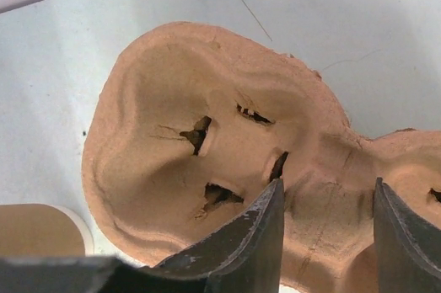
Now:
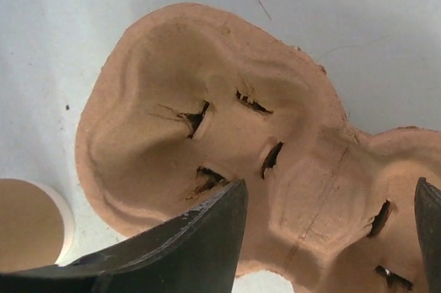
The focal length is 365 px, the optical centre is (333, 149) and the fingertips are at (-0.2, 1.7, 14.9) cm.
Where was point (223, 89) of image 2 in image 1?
[224, 103]
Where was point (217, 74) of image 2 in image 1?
[215, 89]
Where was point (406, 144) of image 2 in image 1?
[411, 144]
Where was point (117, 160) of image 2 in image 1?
[125, 184]
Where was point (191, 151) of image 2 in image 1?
[198, 168]
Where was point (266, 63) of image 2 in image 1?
[260, 74]
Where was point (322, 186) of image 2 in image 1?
[327, 195]
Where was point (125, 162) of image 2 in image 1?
[133, 185]
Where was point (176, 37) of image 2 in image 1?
[169, 57]
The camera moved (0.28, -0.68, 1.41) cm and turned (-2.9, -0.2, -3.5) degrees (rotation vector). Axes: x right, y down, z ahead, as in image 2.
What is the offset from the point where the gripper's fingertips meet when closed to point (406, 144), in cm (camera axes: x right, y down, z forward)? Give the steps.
In image 1: (411, 144)
Lens distortion: small
Without the rotation = (411, 144) rotated by (2.9, 0.2, 3.5) degrees = (413, 130)
Parallax in y = 130 − 144 = -14 px
Pixels from centre = 130 − 149 = -19 px
Depth = (focal length × move down − pixels from centre × move ahead) ÷ parallax = (365 × (-0.68) − (-19) × 1.41) ÷ (-14) = (-248.2 − (-26.79)) ÷ (-14) = -221.41 ÷ (-14) = 15.8 cm
Right of the camera = (x − centre x) × depth ÷ focal length = (406 − 333) × 15.8 ÷ 365 = 3.2 cm
Down from the camera = (y − centre y) × depth ÷ focal length = (144 − 149) × 15.8 ÷ 365 = -0.2 cm
From the fingertips = (right, down, depth) − fingertips = (3.2, -0.2, 15.8) − (-0.2, 1.7, 14.9) = (3.4, -1.9, 0.9) cm
Is that point where the fingertips would close? no
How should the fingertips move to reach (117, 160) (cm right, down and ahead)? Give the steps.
In image 1: (125, 184)
Lens distortion: small
Without the rotation = (125, 184) rotated by (2.9, 0.2, 3.5) degrees = (126, 153)
Parallax in x = 126 − 117 = 9 px, too small to triangulate
Depth by eye ≈ 16.4 cm
Right of the camera = (x − centre x) × depth ÷ focal length = (117 − 333) × 16.4 ÷ 365 = -9.7 cm
Down from the camera = (y − centre y) × depth ÷ focal length = (160 − 149) × 16.4 ÷ 365 = 0.5 cm
From the fingertips = (right, down, depth) − fingertips = (-9.7, 0.5, 16.4) − (-0.2, 1.7, 14.9) = (-9.5, -1.2, 1.5) cm
Is that point where the fingertips would close? no
